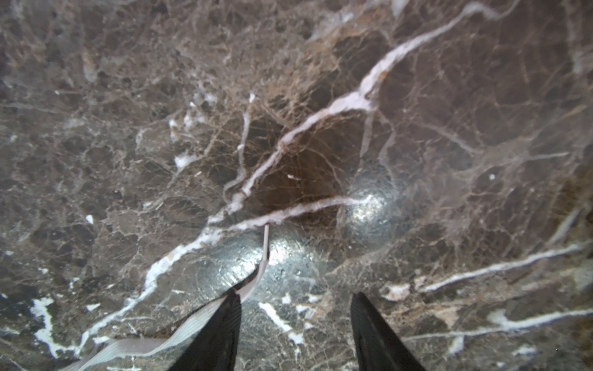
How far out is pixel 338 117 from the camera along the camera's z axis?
0.097 m

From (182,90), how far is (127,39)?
0.030 metres

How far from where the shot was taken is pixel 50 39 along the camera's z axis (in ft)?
0.306

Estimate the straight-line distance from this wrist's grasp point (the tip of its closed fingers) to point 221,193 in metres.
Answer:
0.062

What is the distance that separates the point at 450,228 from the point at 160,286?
170 mm

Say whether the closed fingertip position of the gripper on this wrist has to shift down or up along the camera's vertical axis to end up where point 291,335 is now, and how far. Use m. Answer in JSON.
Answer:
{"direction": "down", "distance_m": 0.040}

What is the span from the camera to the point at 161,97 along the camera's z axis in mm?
98

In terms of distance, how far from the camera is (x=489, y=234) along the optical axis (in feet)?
0.359

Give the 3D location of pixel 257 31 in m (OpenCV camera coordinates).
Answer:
(-0.016, -0.062, 0.089)

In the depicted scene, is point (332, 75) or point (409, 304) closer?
point (332, 75)

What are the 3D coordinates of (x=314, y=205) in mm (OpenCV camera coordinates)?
(10, 9, 109)

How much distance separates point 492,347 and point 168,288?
20.5 centimetres

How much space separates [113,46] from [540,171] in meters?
0.206

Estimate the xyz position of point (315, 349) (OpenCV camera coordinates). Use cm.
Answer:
(1.3, 10.0, 13.6)

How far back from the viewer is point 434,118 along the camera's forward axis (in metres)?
0.095

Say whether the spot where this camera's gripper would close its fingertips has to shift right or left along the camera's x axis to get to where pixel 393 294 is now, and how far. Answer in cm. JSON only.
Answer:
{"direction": "right", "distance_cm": 5.8}

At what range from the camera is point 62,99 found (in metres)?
0.100

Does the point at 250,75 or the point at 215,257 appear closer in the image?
the point at 250,75

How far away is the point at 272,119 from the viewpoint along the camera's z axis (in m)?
0.098

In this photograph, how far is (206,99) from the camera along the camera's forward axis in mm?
97

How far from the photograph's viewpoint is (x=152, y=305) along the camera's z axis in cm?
13.2

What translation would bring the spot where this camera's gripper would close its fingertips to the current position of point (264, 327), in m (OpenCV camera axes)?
(-0.019, 0.034, 0.039)

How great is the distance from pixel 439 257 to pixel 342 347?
0.267ft

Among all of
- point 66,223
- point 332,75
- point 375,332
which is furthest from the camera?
point 66,223

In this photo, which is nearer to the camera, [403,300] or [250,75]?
[250,75]

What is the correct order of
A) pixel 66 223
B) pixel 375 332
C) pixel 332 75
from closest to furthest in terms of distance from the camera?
1. pixel 375 332
2. pixel 332 75
3. pixel 66 223
